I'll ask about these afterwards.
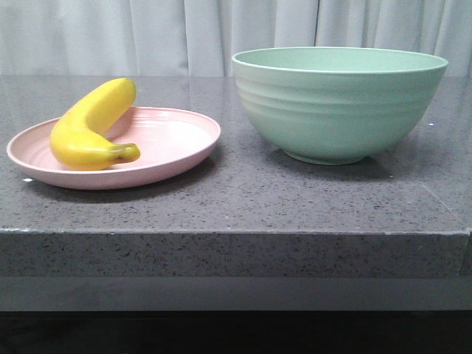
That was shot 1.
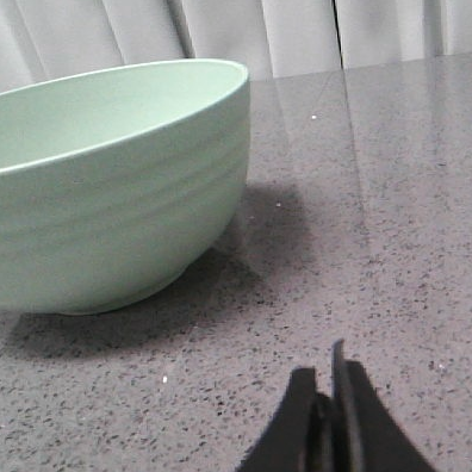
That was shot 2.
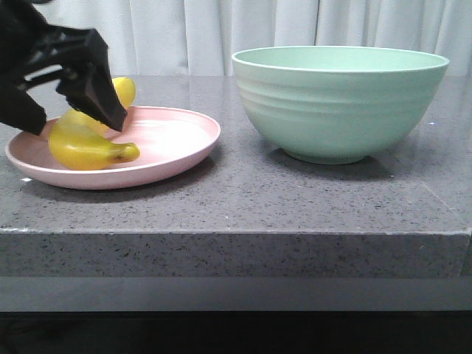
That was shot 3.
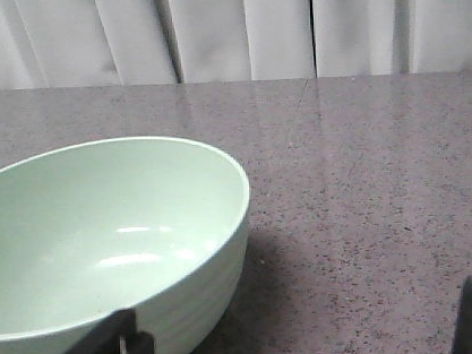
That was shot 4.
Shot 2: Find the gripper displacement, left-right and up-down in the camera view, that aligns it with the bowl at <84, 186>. left by 9.3 cm, up by 1.5 cm
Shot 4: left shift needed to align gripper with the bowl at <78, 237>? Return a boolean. true
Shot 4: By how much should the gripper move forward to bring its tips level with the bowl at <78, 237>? 27.3 cm
